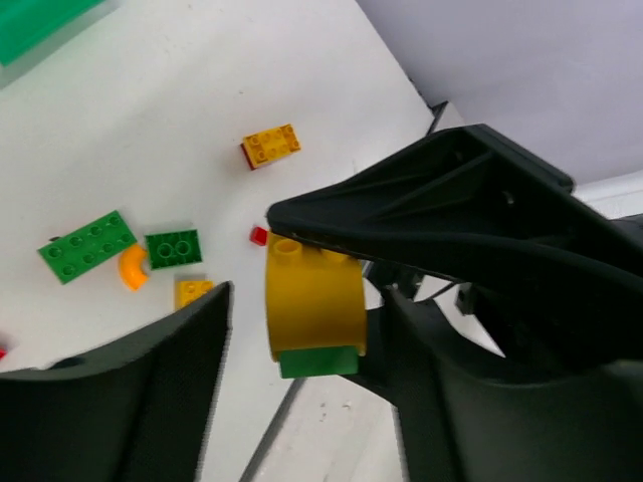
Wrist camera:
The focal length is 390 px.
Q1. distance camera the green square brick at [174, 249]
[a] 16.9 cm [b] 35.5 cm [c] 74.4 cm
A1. [b] 35.5 cm

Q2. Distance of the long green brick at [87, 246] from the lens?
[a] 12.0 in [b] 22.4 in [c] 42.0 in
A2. [a] 12.0 in

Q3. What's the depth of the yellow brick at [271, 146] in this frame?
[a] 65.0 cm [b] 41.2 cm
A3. [b] 41.2 cm

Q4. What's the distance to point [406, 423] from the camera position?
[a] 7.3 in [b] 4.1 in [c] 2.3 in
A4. [b] 4.1 in

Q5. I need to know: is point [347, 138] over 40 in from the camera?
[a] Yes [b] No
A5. [b] No

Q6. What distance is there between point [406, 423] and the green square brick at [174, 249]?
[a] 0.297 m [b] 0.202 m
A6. [a] 0.297 m

